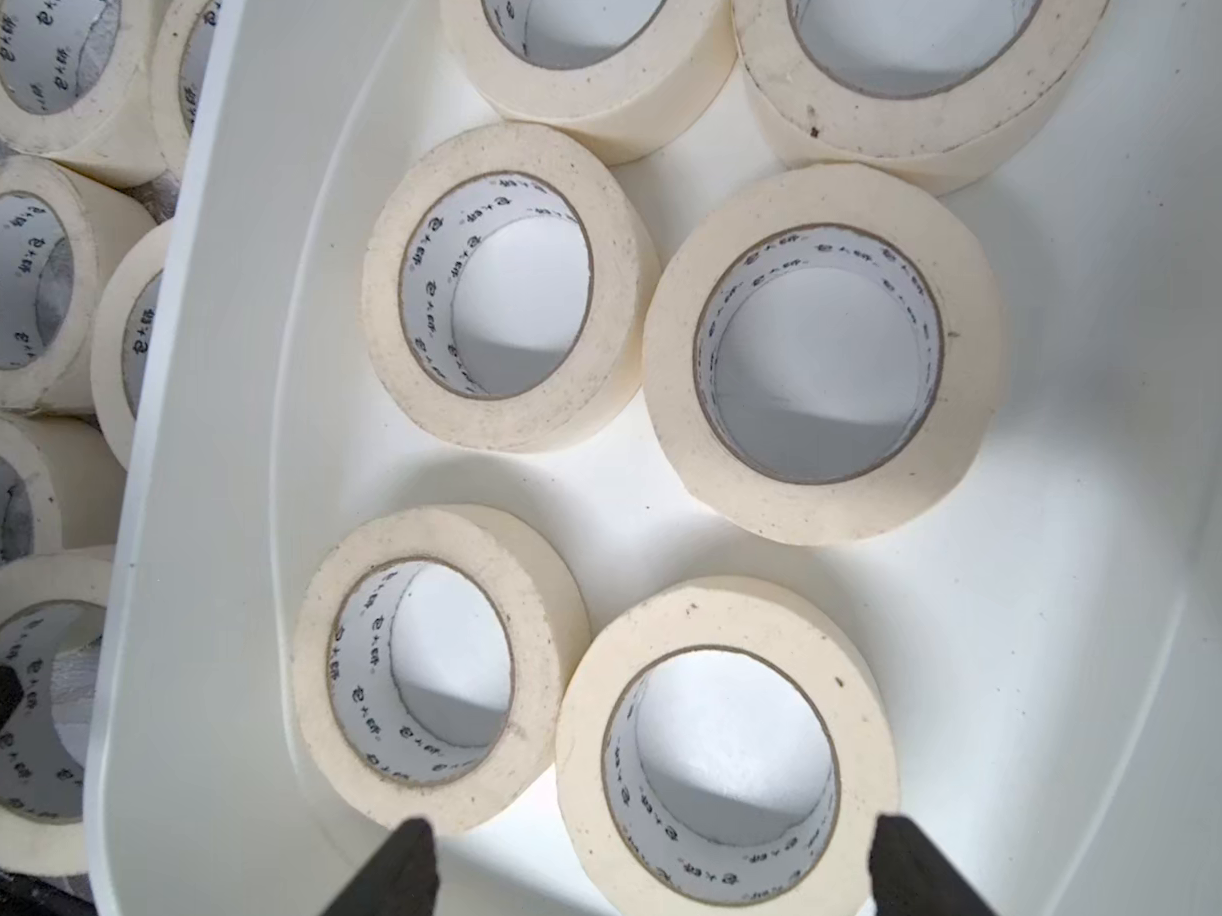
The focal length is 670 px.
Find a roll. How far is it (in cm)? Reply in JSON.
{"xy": [627, 100], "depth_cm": 24.4}
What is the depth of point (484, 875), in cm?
28.6
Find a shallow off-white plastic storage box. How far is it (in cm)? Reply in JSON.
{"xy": [1107, 625], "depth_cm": 22.1}
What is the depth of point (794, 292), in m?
0.261
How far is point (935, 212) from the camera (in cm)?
21.6
